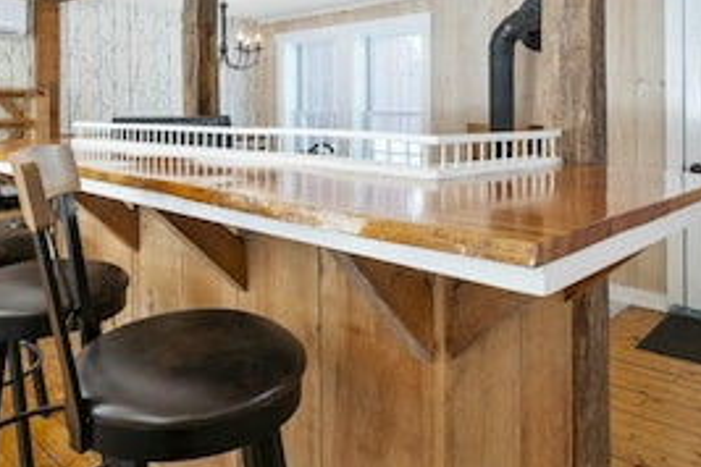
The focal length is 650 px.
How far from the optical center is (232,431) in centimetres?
111

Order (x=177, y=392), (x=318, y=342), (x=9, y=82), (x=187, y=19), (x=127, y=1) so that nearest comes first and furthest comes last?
(x=177, y=392)
(x=318, y=342)
(x=187, y=19)
(x=9, y=82)
(x=127, y=1)

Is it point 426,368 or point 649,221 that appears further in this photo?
point 426,368

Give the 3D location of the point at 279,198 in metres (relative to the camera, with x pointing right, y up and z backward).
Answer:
(-0.13, 0.07, -1.12)

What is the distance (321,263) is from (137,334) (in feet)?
1.44

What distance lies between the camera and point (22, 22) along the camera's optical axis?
4329 mm

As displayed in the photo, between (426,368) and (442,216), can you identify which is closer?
(442,216)

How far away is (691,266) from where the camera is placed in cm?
392

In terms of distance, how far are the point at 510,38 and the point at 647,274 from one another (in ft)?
5.49

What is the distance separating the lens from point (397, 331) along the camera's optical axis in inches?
50.9

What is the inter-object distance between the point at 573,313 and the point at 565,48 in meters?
0.74

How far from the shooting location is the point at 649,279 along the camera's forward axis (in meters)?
4.13

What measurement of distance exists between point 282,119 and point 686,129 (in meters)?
3.77

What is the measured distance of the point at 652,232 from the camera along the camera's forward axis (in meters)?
1.17

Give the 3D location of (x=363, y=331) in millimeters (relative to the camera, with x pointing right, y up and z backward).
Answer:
(24, -203, -1492)

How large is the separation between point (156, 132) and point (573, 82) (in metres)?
1.47

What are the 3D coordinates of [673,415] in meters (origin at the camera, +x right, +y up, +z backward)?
(1.27, -0.69, -2.81)

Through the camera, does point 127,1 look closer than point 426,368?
No

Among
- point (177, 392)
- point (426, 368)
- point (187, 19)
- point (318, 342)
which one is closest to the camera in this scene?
point (177, 392)

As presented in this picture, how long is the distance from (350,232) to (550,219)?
29cm

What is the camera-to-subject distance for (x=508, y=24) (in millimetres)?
4095

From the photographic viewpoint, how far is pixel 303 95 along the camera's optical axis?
634cm

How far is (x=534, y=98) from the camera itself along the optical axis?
15.1 feet
